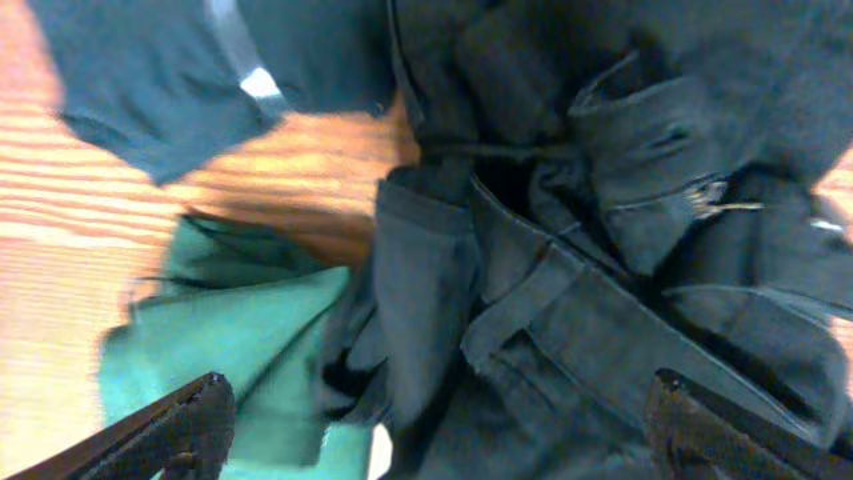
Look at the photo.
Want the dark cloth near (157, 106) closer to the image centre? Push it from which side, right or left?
left
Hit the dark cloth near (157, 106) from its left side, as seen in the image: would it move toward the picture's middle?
yes
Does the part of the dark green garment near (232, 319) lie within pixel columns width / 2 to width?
no
